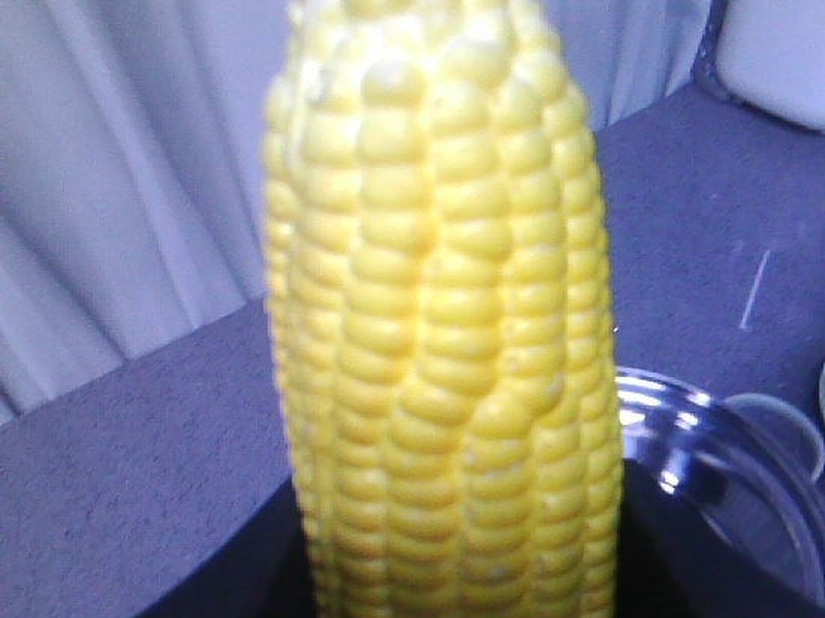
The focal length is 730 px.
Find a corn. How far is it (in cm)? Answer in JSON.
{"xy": [437, 265], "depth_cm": 7.7}
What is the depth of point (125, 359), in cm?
64.8
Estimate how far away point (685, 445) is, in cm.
45.6
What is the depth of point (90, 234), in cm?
57.6
